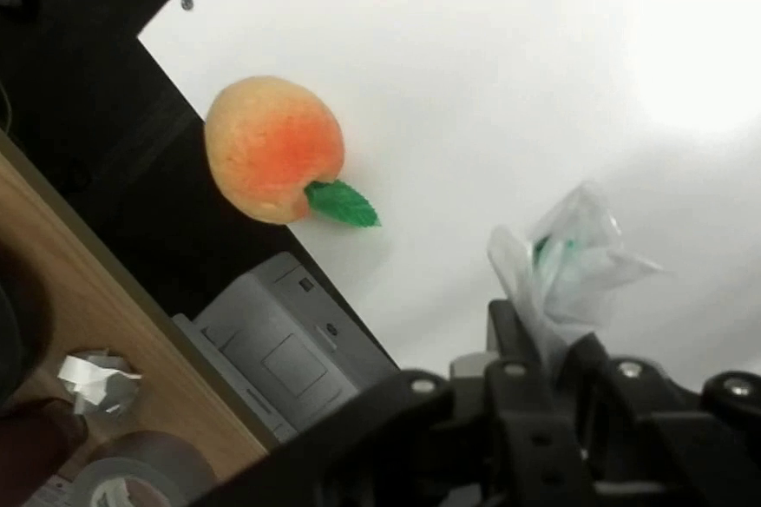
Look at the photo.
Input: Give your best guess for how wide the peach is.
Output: It's about 0.074 meters across.
